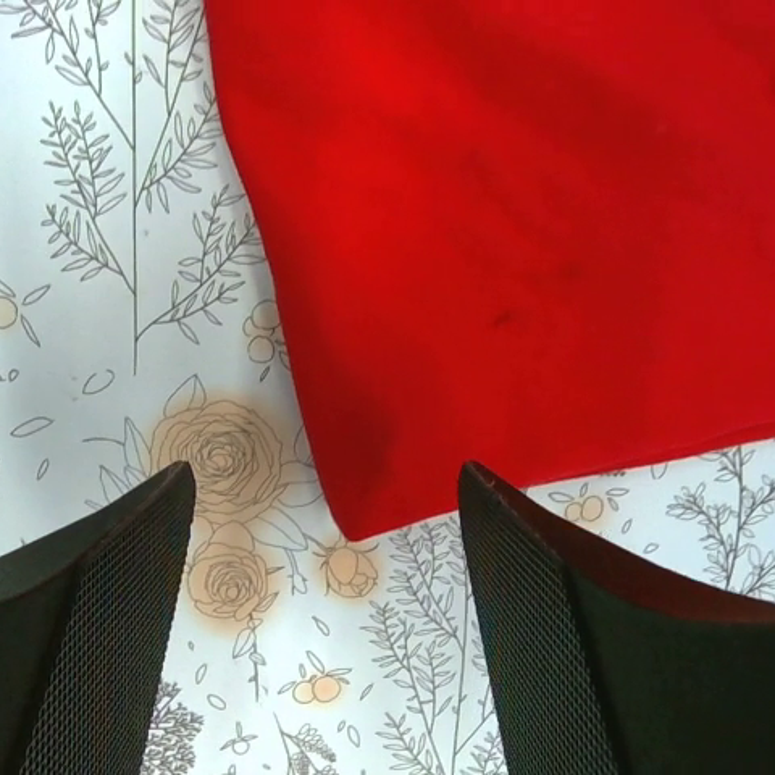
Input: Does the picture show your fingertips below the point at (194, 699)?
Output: no
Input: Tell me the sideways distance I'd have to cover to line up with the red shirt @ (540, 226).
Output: 0.062 metres right
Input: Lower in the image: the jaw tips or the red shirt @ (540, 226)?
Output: the jaw tips
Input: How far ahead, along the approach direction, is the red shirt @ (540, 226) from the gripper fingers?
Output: about 0.075 metres
